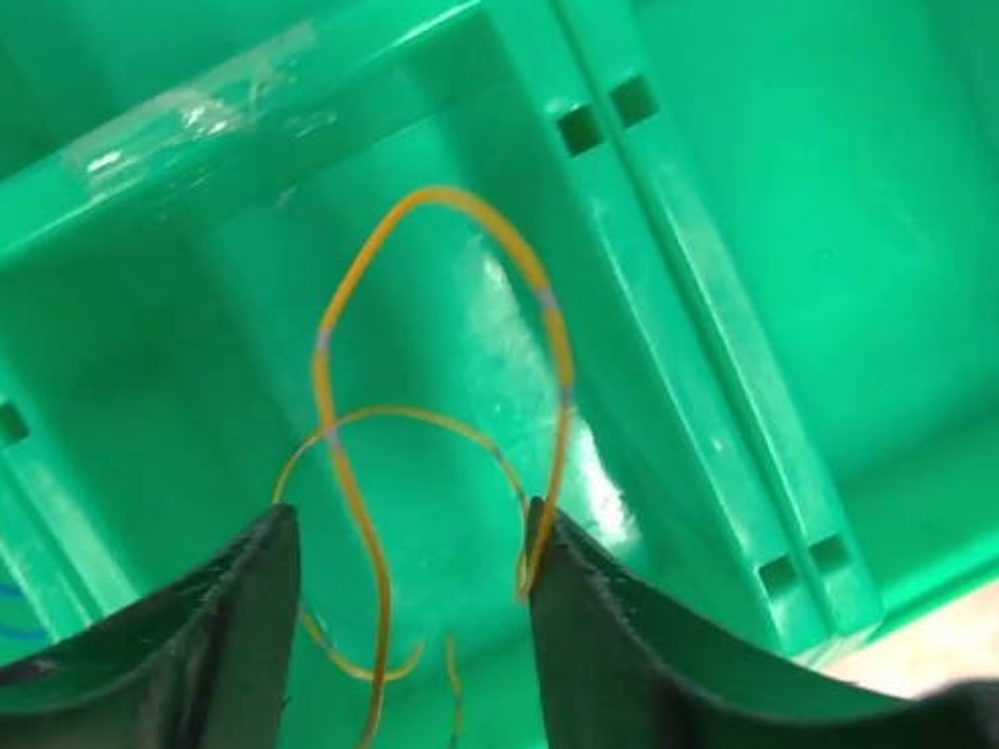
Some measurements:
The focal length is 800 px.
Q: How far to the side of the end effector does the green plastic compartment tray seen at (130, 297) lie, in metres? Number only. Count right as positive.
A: -0.075
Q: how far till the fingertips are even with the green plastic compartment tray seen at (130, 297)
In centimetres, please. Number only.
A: 7.5
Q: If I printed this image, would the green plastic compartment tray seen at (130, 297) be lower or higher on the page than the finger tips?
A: higher
